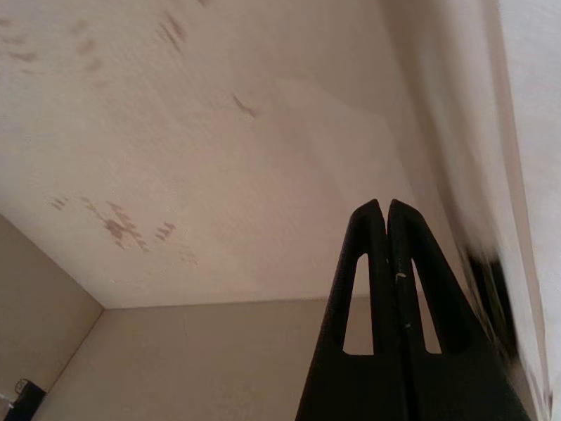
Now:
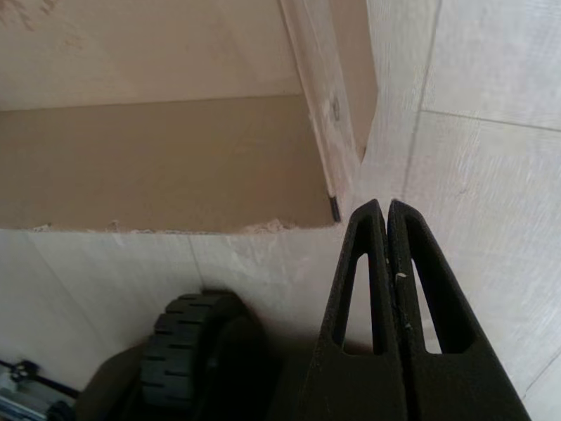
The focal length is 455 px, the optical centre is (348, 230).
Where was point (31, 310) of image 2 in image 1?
out of view
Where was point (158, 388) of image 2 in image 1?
out of view
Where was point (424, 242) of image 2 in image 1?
on the gripper
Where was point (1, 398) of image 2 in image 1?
out of view
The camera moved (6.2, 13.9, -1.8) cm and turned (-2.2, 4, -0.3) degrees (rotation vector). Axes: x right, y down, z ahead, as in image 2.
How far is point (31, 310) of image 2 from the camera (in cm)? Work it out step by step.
In image 1: out of view, so can't triangulate
Estimated depth: about 61.9 cm
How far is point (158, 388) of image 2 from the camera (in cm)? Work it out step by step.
In image 1: out of view, so can't triangulate
Estimated depth: about 42.2 cm
